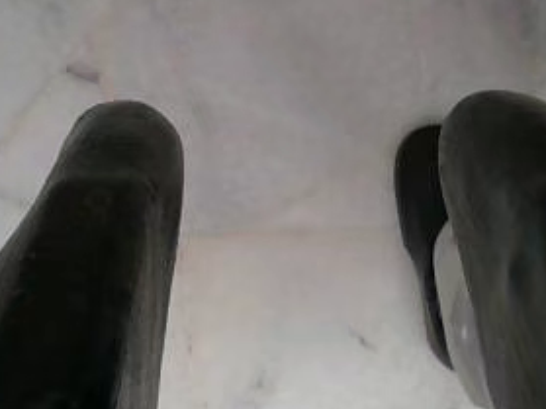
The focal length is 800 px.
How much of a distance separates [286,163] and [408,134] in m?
0.10

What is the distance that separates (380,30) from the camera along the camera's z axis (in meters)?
0.64

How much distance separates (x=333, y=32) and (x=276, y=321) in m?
0.24

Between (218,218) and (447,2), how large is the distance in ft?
0.84

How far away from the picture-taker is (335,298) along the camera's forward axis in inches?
26.65

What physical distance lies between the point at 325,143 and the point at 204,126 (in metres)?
0.10

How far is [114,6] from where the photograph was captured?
2.182 feet

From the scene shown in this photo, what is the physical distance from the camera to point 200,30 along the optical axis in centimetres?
65.9

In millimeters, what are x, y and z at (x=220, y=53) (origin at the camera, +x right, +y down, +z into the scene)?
(-45, -125, 660)

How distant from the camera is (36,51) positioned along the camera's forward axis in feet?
2.23

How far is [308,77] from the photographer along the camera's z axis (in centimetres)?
65.4

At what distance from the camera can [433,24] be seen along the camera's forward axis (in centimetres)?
63.8

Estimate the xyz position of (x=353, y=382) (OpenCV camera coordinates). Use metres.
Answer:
(0.065, 0.144, 0.687)

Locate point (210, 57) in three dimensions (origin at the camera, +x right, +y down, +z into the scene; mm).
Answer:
(-53, -122, 661)

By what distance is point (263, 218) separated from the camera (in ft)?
2.21

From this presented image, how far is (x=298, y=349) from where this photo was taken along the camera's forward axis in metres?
0.69
